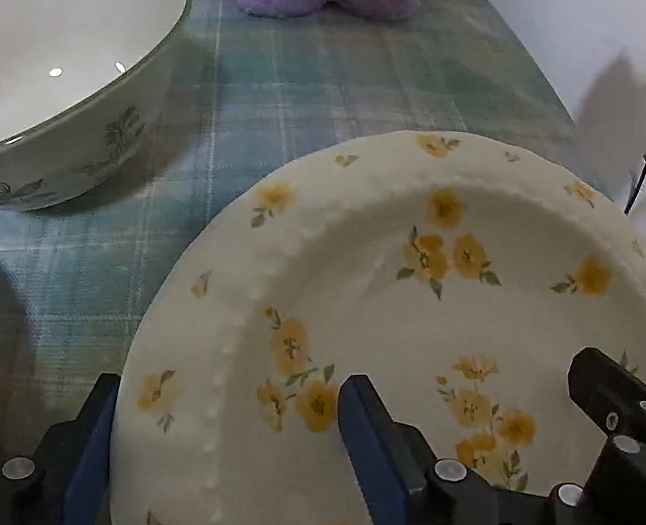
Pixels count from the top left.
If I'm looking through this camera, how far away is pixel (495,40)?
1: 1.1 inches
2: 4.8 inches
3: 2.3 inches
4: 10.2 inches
4
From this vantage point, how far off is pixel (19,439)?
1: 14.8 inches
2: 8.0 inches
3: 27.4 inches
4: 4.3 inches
4
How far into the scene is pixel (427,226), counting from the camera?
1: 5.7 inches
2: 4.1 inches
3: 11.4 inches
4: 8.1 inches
1
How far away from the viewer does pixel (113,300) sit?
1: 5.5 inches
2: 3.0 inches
1
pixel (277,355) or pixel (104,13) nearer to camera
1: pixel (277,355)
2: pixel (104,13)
1
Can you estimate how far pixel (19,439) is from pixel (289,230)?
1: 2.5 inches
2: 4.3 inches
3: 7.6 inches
2
